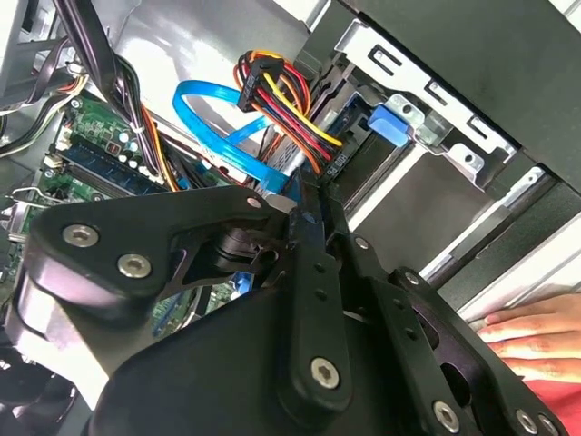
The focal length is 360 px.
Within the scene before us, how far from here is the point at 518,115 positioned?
130mm

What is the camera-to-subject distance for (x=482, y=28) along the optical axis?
0.116m

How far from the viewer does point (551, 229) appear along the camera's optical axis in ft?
0.499

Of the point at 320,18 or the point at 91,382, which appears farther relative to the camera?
the point at 320,18

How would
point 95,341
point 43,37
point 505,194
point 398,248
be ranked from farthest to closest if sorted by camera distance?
1. point 43,37
2. point 398,248
3. point 505,194
4. point 95,341

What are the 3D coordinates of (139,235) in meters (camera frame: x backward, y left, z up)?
(-0.079, 0.033, -0.005)

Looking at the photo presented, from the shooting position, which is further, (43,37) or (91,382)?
(43,37)

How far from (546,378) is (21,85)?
507 millimetres

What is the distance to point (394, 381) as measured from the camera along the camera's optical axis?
76mm

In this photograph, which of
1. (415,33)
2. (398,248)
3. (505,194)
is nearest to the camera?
(415,33)

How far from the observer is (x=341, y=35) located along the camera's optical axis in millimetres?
122

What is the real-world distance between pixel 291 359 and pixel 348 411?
16mm

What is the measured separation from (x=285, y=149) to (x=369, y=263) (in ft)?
0.341

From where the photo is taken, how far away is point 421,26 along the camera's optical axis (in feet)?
0.381

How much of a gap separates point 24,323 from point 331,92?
16.3 centimetres

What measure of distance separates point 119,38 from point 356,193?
9.14 inches

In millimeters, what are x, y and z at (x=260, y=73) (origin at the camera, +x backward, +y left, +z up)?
(-150, 12, 59)

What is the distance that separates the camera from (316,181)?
15.6cm

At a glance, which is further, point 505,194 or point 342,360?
point 505,194

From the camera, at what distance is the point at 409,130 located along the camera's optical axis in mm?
149

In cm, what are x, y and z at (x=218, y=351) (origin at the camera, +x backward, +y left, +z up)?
(-6.8, 1.3, -2.6)

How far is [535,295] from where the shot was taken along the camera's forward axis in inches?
15.85

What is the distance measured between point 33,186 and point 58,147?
0.239 ft
